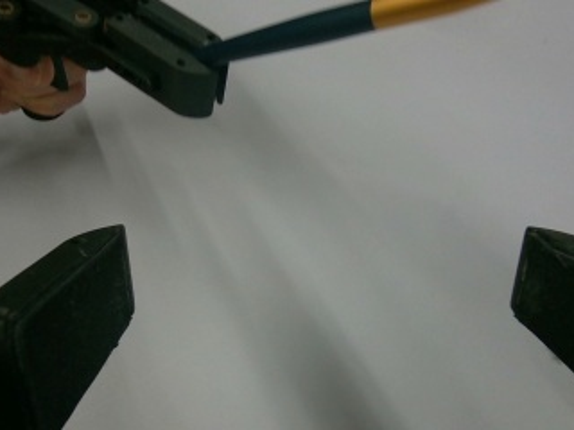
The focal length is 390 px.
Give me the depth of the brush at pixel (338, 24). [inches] The brush at pixel (338, 24) sits about 3.9 inches away.
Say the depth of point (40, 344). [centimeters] Looks like 5.7 centimeters.
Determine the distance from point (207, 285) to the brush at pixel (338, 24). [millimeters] I get 129 millimeters.
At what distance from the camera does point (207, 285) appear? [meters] Estimated at 0.185 meters.
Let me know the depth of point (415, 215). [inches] Its depth is about 7.4 inches.
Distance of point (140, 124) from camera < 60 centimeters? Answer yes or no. yes
